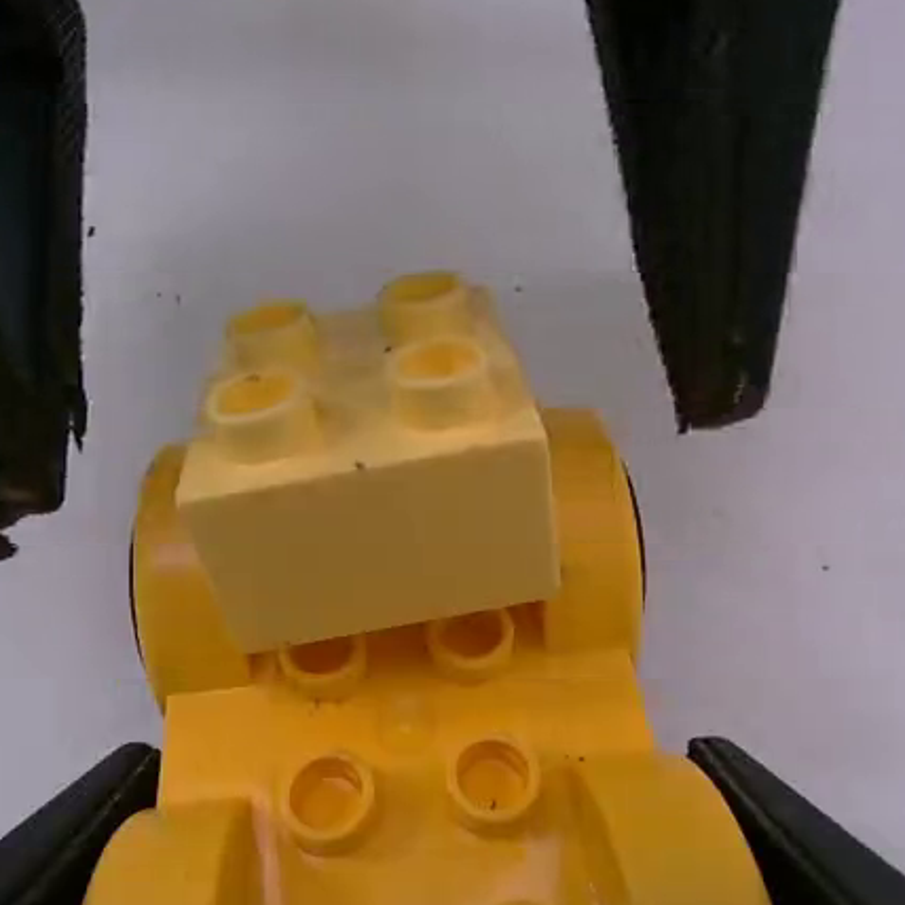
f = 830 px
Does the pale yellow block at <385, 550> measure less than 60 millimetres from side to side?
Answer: yes
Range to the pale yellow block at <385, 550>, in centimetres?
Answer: about 8 centimetres
